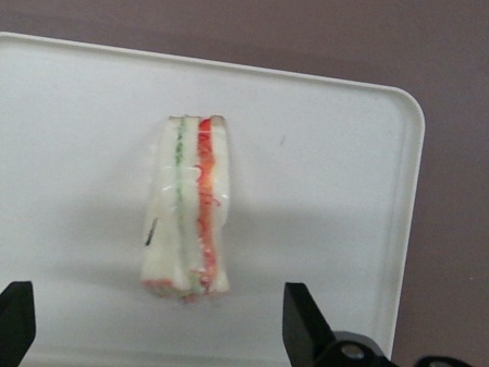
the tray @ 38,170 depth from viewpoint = 13.1 inches
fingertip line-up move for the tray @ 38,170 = Left by 4.3 inches, then up by 0.4 inches
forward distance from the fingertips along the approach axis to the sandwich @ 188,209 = 5.4 inches
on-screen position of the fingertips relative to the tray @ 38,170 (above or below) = Below
